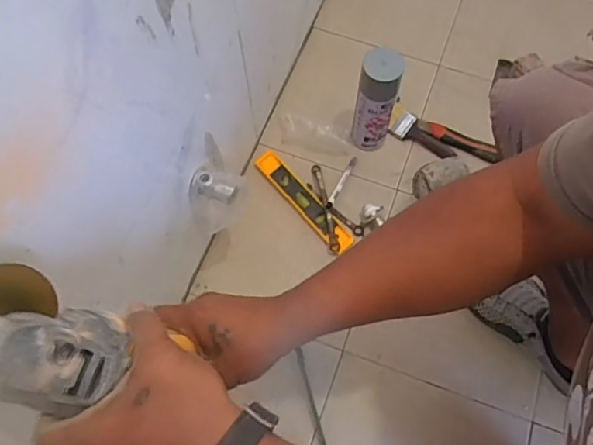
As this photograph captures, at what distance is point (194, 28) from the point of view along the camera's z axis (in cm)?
56.2

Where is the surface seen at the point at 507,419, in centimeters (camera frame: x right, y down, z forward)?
(31.8, 29.5, 75.8)

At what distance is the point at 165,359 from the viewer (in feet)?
1.119

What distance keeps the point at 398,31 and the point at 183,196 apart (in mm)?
661

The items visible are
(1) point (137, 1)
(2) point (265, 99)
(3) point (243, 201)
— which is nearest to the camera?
(1) point (137, 1)

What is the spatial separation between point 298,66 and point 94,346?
0.792 meters

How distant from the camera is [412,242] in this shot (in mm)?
399

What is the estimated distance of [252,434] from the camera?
0.328m

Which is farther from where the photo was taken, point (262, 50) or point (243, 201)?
point (262, 50)

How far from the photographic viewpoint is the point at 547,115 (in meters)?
0.500

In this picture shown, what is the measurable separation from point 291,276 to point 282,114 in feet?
0.988

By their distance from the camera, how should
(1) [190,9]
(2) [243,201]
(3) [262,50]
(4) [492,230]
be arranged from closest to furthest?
(4) [492,230]
(1) [190,9]
(2) [243,201]
(3) [262,50]

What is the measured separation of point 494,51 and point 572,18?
18.4 cm

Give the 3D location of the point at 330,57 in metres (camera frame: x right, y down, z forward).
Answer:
(0.072, -0.339, 1.042)

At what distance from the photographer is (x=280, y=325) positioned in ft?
1.429

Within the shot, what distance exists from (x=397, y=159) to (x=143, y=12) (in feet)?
1.892

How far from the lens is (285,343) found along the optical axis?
44.1 cm

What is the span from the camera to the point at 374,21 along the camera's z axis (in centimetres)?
107.1

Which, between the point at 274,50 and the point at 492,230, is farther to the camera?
the point at 274,50

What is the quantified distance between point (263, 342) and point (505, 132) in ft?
1.103

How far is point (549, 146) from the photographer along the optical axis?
1.139 ft

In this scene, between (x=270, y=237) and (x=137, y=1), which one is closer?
(x=137, y=1)

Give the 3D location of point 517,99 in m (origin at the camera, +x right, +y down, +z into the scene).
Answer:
(0.235, -0.130, 0.527)
